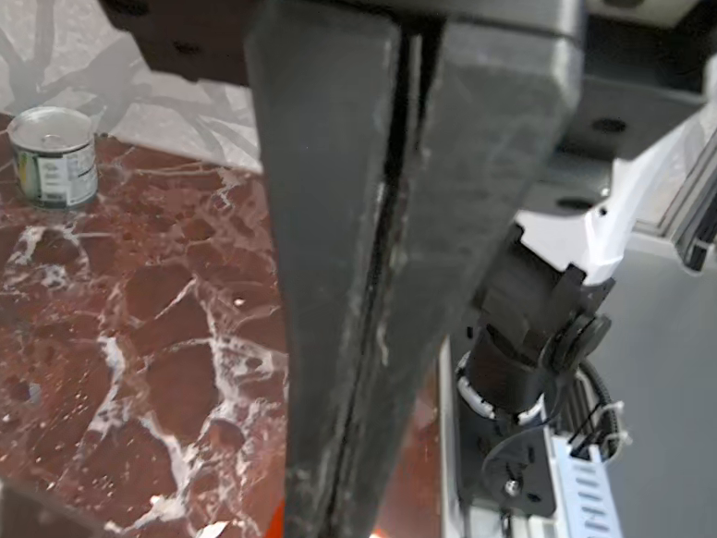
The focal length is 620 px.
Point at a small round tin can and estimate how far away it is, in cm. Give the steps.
Pixel: (48, 133)
Edge pixels: (48, 106), (56, 207)
Span in the image = √((56 − 48)² + (207 − 106)²) = 101 px
Physical span ≈ 9.2 cm
Depth = focal length × physical span / span in the image = 620 × 9.2 / 101 = 56.5 cm
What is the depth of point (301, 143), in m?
0.085
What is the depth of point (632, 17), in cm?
10.0
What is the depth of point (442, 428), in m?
0.484
